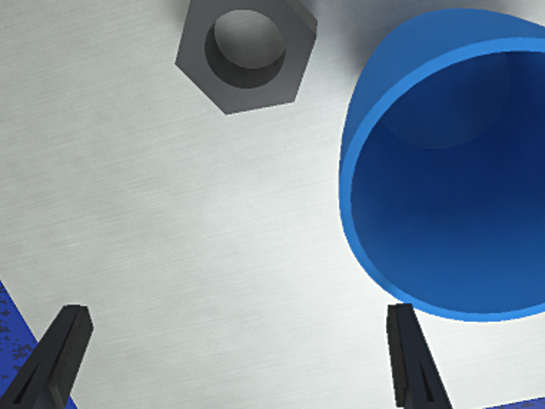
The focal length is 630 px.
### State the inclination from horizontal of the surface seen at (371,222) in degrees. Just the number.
86

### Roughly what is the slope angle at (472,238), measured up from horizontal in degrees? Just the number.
83

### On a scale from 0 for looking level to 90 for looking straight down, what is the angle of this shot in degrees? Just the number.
60

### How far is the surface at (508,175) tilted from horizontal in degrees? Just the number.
79

